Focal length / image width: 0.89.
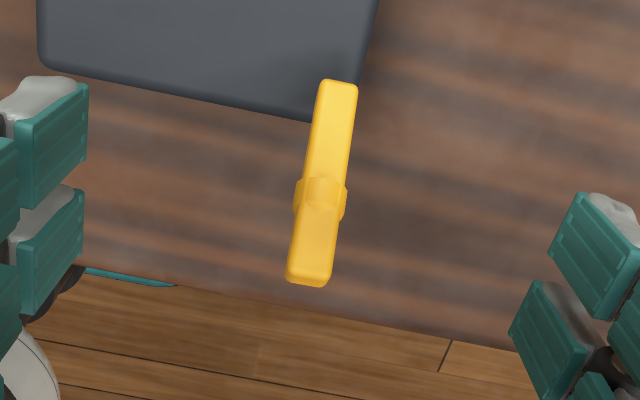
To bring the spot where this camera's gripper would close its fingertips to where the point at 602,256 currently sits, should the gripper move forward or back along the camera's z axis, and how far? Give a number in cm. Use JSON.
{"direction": "back", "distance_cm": 2.0}

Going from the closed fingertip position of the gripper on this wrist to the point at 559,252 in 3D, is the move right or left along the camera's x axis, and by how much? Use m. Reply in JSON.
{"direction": "right", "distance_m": 0.060}

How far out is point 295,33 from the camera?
23.7 centimetres

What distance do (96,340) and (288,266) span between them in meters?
1.366

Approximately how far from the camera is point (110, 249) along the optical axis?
344 mm

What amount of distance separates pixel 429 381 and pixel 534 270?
119.2 centimetres

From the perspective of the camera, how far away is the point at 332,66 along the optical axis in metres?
0.243

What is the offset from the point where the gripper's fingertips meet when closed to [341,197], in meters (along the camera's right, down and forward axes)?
(0.007, -0.006, 0.063)

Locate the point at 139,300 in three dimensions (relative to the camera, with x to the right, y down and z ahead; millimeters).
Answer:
(-424, 236, 1351)

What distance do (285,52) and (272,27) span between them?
1.1 cm

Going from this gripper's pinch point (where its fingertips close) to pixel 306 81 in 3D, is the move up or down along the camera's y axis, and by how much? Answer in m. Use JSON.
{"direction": "up", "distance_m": 0.056}

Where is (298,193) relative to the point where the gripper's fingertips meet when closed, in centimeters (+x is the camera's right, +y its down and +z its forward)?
(-0.8, -0.8, 6.3)

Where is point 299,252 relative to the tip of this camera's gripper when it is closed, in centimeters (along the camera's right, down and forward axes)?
(-0.8, 1.3, 5.2)

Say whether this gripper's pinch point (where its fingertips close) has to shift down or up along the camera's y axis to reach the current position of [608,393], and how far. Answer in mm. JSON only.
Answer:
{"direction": "down", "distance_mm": 36}

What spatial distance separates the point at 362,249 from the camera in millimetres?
340

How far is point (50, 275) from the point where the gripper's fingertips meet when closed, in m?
0.066

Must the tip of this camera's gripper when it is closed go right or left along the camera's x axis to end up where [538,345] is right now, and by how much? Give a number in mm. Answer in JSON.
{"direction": "right", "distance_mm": 56}

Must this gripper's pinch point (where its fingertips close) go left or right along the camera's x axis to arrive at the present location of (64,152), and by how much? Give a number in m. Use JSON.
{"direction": "left", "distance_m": 0.057}

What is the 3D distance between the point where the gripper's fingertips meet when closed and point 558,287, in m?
0.066

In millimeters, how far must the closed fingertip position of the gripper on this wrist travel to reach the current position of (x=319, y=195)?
59
